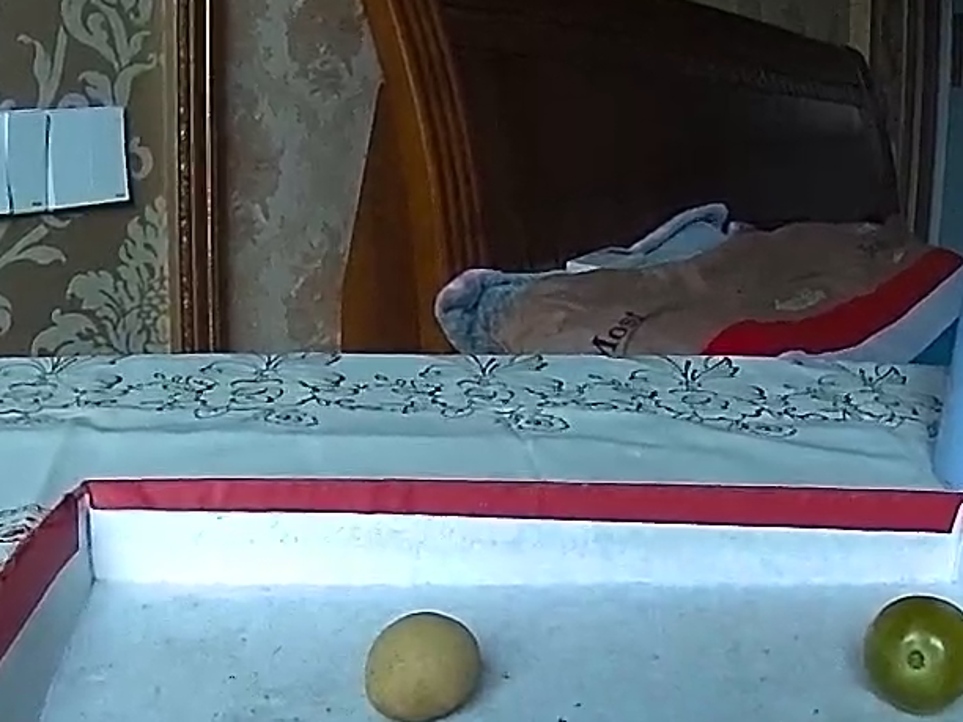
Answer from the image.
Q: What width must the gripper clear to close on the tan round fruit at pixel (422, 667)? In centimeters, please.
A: 3.0 centimeters
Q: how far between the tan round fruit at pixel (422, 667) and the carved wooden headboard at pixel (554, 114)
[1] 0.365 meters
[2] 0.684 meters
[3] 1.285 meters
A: [3]
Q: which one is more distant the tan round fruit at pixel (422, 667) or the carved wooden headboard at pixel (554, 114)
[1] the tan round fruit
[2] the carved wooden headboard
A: [2]
